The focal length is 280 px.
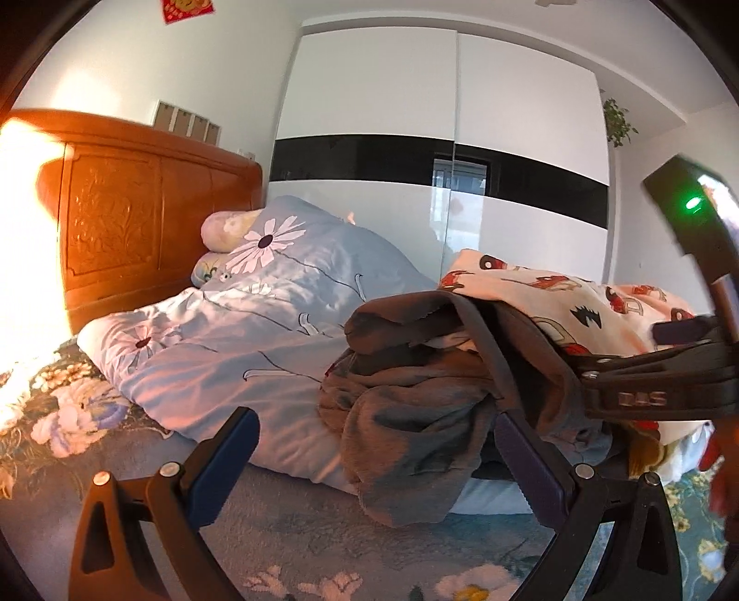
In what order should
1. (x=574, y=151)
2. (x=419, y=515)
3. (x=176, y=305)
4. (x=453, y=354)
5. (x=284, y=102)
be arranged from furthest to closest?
1. (x=284, y=102)
2. (x=574, y=151)
3. (x=176, y=305)
4. (x=453, y=354)
5. (x=419, y=515)

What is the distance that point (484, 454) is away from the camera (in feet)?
0.709

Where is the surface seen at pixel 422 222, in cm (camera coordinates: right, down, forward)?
(25.6, -55.0, 143.4)

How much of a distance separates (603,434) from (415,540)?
0.197 meters

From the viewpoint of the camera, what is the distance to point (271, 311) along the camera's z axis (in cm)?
52.8

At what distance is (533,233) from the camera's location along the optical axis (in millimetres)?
1347

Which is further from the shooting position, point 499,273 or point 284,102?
point 284,102

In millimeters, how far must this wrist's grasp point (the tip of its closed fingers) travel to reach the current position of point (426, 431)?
97

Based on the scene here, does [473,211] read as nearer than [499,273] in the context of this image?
No

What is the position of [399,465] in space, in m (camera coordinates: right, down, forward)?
(0.018, 0.101, 0.188)

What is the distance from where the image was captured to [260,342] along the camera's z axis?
0.432 meters

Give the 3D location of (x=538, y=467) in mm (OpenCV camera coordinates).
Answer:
(50, 43, 68)

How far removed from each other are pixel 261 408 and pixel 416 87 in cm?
178.4

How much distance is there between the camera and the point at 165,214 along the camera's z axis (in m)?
0.679

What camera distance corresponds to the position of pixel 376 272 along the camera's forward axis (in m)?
0.823

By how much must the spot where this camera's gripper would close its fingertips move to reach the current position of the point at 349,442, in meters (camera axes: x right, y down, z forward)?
(-0.020, 0.060, 0.086)

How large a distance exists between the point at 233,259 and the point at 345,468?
0.699 m

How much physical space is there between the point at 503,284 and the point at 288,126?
1.800m

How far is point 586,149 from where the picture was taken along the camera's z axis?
3.651ft

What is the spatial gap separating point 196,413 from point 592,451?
392 millimetres

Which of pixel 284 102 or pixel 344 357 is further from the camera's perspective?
pixel 284 102

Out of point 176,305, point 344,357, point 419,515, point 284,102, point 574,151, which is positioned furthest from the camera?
point 284,102

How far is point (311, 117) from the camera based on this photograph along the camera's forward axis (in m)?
1.356

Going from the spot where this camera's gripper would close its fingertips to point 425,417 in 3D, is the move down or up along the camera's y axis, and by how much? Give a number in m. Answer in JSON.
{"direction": "down", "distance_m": 0.038}

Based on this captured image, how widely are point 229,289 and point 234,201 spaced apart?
682mm

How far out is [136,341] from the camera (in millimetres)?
327

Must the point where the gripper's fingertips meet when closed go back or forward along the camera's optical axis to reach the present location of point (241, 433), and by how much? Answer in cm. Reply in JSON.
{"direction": "back", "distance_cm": 4.0}
